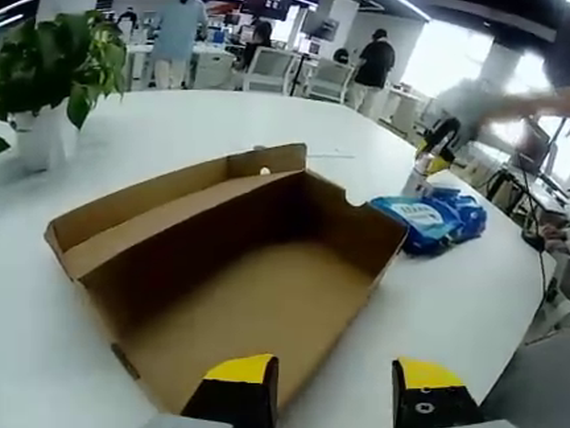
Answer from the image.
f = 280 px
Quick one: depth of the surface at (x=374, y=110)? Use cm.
~363.2 centimetres
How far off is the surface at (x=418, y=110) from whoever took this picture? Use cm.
~386.5 centimetres
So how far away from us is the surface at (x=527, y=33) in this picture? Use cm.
~221.3 centimetres
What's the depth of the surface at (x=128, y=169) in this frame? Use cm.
~43.5 centimetres
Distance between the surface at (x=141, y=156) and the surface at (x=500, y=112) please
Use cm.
~65.4 centimetres
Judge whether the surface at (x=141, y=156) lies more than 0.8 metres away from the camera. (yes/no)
no
